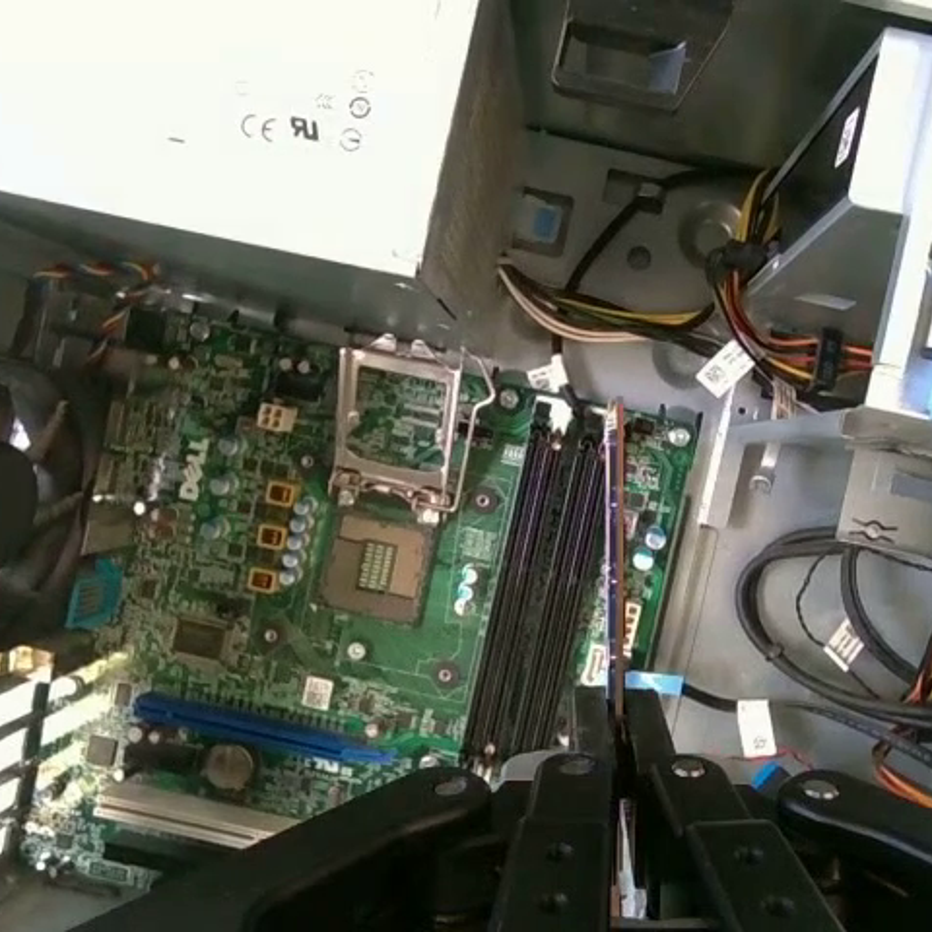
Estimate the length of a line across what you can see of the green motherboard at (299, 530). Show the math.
True size ≈ 19.7 cm
Edge pixels: (243, 807), (337, 351)
Apparent size = sqrt((337 - 243)^2 + (807 - 351)^2) = 466 px
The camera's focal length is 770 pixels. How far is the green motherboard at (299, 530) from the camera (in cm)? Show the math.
Depth = focal length * true size / apparent size = 770 * 19.7 / 466 = 32.6 cm
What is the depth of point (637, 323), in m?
0.314
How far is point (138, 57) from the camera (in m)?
0.174
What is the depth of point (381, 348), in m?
0.291
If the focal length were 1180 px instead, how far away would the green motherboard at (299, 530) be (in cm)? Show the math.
Depth = focal length * true size / apparent size = 1180 * 19.7 / 466 = 49.9 cm
